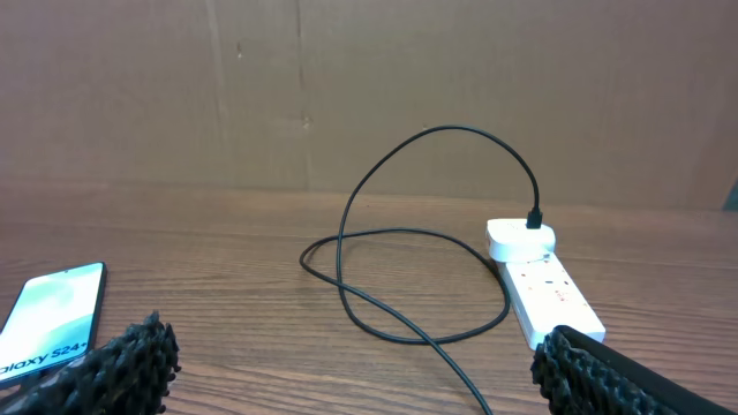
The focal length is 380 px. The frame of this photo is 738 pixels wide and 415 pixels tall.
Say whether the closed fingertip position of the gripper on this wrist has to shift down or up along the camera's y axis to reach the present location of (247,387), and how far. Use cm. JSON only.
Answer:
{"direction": "down", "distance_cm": 10.9}

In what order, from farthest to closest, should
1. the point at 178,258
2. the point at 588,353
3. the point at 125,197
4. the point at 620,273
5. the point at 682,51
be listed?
the point at 125,197 → the point at 682,51 → the point at 178,258 → the point at 620,273 → the point at 588,353

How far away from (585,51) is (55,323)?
69.8cm

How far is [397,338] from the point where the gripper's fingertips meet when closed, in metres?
0.257

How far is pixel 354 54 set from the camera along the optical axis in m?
0.557

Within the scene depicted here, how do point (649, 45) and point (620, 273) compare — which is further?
point (649, 45)

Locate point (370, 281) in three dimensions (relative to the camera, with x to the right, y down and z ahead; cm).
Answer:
(0.6, 8.5, 41.8)

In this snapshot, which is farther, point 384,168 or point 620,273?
point 384,168

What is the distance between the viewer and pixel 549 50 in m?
0.518

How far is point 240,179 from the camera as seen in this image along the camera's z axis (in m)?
0.666

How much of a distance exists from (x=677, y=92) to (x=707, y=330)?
1.127 ft

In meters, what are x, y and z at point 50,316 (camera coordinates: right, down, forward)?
(-0.304, 0.107, 0.357)

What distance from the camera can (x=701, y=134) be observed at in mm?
535

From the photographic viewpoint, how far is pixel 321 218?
0.558 meters

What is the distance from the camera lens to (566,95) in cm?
53.9

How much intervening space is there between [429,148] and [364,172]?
0.373 feet

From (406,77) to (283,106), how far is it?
201 mm

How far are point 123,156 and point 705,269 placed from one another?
2.912 ft

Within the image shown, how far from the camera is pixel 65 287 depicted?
39.7 cm

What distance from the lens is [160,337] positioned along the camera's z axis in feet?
0.283

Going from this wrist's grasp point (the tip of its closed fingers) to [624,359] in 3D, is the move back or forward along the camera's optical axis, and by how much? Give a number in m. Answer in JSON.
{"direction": "back", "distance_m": 0.021}

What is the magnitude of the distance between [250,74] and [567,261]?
0.525 meters

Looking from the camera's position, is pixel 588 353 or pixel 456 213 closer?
pixel 588 353

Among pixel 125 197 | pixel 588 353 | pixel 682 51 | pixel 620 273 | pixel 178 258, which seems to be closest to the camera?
pixel 588 353

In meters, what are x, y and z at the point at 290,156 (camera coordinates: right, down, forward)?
(-0.128, -0.084, 0.636)

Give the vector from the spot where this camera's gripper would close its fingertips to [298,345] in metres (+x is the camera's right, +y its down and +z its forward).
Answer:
(-0.060, 0.090, 0.239)

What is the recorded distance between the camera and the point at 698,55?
0.497 m
